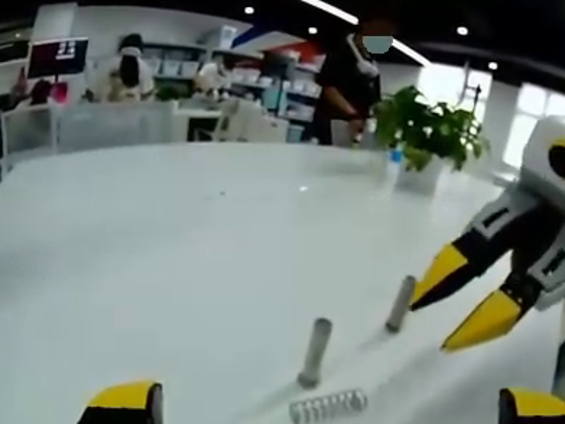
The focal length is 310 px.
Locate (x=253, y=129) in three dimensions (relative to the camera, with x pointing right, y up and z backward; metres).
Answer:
(-0.306, 0.823, -3.003)

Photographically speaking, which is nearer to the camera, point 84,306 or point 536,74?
point 84,306

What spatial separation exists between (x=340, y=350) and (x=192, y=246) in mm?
225

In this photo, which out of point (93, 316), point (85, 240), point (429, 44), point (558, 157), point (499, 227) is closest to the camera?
point (558, 157)

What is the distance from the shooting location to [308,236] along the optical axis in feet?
1.474

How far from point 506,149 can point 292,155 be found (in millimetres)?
4328

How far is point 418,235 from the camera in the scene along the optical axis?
1.706 feet

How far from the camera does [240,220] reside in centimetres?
47.5

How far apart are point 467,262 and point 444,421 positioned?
122 millimetres

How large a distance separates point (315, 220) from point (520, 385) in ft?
1.293

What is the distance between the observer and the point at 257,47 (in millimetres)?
4880

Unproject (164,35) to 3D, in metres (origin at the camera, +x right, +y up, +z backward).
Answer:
(-2.008, 2.830, -4.089)

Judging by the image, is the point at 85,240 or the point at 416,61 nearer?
the point at 85,240

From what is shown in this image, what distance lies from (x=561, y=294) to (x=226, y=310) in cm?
26.9

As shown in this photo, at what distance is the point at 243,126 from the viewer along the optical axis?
2.955 meters

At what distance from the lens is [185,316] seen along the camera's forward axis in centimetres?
25.3

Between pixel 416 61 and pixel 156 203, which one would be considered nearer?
pixel 156 203

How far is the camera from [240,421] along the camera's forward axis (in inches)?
6.35

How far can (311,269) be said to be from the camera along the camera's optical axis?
36.0 centimetres

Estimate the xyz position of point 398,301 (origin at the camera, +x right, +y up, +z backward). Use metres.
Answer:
(0.103, -0.081, -0.254)

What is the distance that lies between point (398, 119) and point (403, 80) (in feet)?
16.255

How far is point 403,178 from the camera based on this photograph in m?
0.909

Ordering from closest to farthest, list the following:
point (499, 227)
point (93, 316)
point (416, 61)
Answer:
1. point (499, 227)
2. point (93, 316)
3. point (416, 61)
